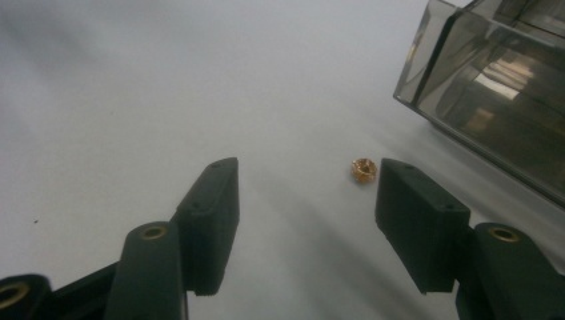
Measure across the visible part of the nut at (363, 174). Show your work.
True span ~ 1.3 cm
Opposite edges: (363, 159), (363, 183)
Span in the image = 183 - 159 = 24 px
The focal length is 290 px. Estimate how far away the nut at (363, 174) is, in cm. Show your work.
Depth = focal length * true span / span in the image = 290 * 1.3 / 24 = 15.7 cm
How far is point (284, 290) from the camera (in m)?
0.122
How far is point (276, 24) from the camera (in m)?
0.242
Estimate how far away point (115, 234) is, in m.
0.136
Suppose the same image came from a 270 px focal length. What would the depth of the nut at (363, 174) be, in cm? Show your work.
Depth = focal length * true span / span in the image = 270 * 1.3 / 24 = 14.6 cm
